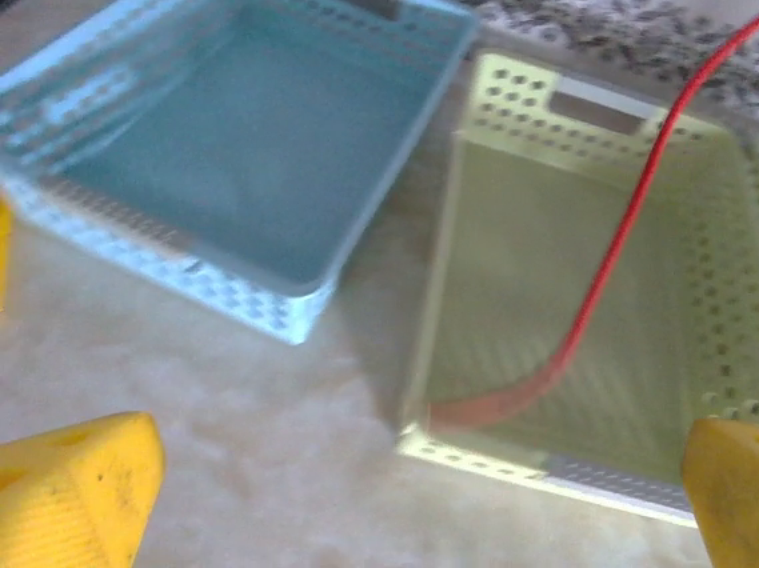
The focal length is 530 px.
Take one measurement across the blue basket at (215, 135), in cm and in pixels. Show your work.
True size ~ 20.9 cm
Edges: (74, 28), (389, 185)
Apparent size = sqrt((389 - 74)**2 + (185 - 28)**2) = 352 px
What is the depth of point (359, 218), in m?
0.275
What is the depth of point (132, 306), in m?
0.306
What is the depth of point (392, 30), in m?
0.438
